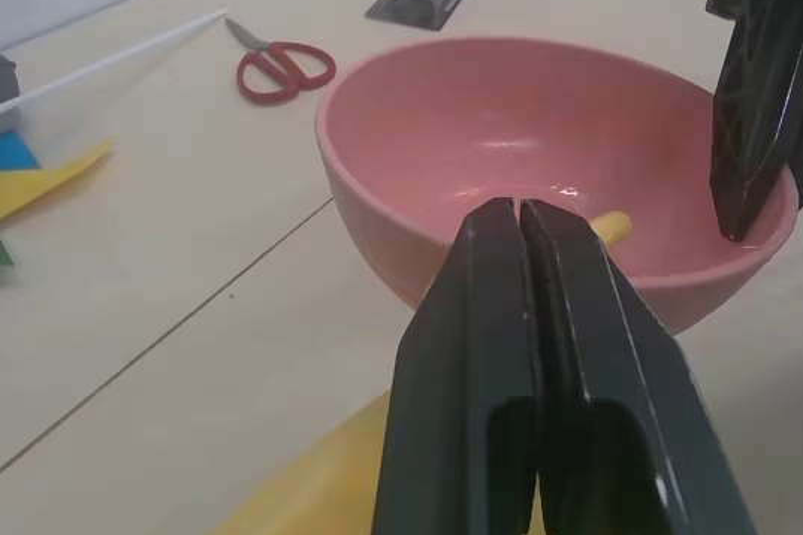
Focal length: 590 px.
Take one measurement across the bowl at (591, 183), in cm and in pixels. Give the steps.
Real span ≈ 11.8 cm
Opposite edges: (322, 159), (797, 203)
Span in pixels = √((797 - 322)² + (203 - 159)²) = 477 px
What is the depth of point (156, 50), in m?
0.526
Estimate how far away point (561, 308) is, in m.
0.066
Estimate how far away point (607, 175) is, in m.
0.215
